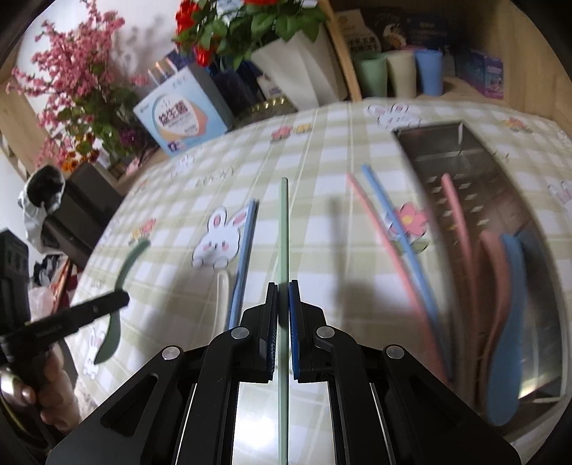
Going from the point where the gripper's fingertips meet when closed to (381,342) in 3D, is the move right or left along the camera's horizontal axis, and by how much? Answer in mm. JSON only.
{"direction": "right", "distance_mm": 67}

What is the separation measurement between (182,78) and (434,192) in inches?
23.85

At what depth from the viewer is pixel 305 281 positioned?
0.599ft

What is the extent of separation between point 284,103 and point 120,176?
1.058 metres

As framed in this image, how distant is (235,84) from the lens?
0.547 meters

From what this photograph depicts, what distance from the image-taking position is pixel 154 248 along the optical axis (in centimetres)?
30.9

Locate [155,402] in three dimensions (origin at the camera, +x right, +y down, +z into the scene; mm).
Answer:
(-35, 46, 41)

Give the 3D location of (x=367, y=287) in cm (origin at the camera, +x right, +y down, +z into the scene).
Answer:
(6.5, 3.8, 15.8)

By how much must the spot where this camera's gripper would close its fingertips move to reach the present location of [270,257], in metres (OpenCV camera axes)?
(-0.013, -0.018, 0.083)

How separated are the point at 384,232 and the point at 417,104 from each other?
291 millimetres

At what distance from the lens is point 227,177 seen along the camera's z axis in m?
0.339

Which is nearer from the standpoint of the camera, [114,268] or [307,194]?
[307,194]

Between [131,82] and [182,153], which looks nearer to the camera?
[182,153]

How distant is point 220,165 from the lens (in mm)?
382

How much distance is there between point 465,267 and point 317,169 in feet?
0.661

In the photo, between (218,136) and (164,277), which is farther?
(218,136)

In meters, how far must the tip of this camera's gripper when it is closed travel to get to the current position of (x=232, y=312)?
0.077

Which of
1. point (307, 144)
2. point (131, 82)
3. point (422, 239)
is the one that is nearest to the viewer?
point (422, 239)

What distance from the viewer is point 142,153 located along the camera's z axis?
855 millimetres

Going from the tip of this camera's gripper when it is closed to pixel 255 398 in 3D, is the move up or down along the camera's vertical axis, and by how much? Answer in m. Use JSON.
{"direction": "down", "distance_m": 0.086}

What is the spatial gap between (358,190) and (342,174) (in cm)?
3.6

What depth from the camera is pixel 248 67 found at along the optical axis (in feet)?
1.750

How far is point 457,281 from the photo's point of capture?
0.125 meters

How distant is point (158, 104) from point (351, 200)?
0.631 m

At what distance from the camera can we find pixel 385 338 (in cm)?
13.0

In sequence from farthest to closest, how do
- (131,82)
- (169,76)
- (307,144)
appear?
(131,82)
(169,76)
(307,144)

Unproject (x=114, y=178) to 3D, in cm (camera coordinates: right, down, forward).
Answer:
(-100.4, -35.5, 100.8)
